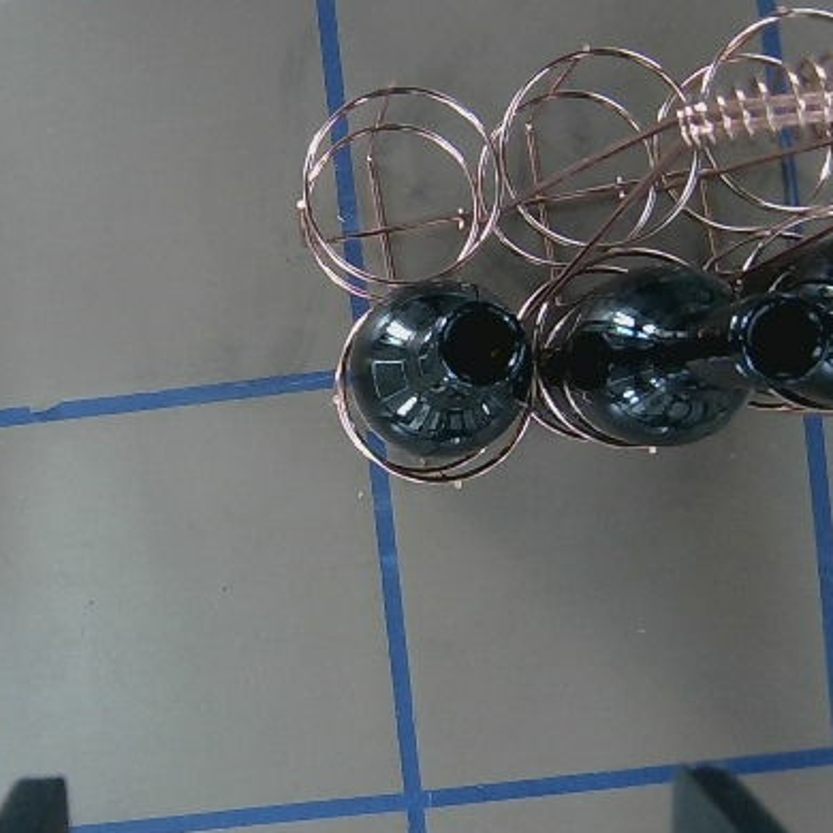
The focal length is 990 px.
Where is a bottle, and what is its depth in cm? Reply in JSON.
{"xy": [441, 362], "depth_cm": 29.6}
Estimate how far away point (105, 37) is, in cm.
54.6
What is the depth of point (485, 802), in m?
0.552
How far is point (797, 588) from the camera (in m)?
0.544
